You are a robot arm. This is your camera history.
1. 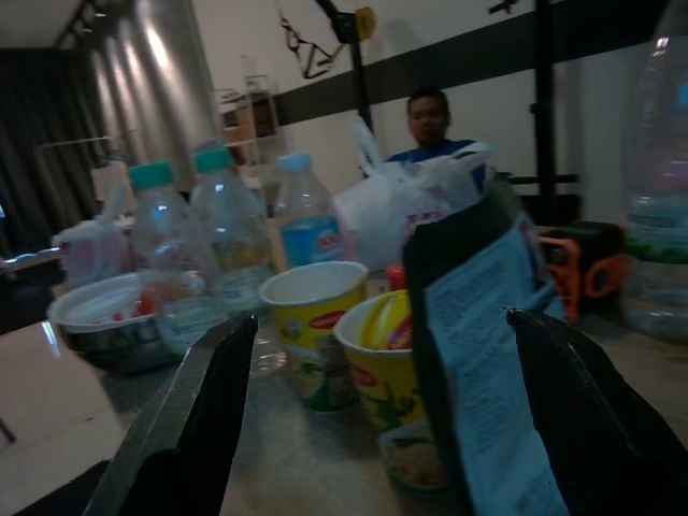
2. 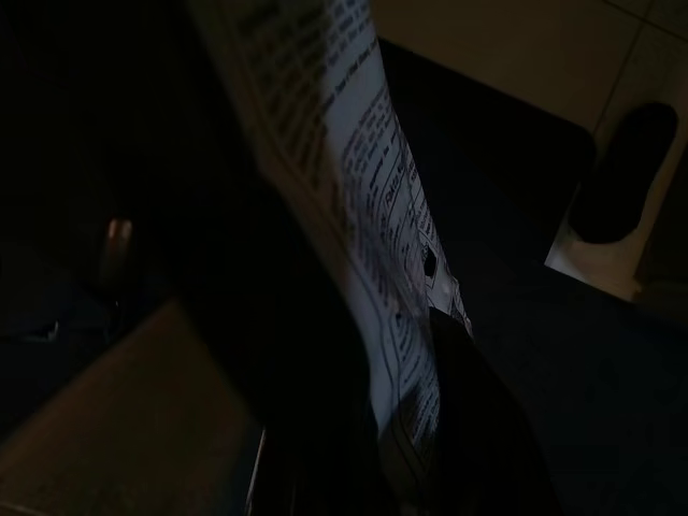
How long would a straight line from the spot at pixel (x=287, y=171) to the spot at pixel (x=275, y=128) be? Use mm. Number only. 5
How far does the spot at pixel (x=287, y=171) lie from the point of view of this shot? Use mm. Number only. 51
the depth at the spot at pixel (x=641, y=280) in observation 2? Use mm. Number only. 596
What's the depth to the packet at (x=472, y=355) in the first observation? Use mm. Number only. 166
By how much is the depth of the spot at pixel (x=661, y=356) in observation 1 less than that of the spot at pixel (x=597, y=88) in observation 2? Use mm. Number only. 296
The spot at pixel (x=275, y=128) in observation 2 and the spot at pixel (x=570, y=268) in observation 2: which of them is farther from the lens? spot at pixel (x=570, y=268) in observation 2
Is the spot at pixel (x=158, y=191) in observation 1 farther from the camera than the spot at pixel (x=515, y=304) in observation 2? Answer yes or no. no
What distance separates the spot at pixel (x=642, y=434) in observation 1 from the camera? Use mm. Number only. 65
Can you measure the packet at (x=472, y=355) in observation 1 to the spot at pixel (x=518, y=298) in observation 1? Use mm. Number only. 55
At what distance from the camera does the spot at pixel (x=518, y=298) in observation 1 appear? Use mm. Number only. 207
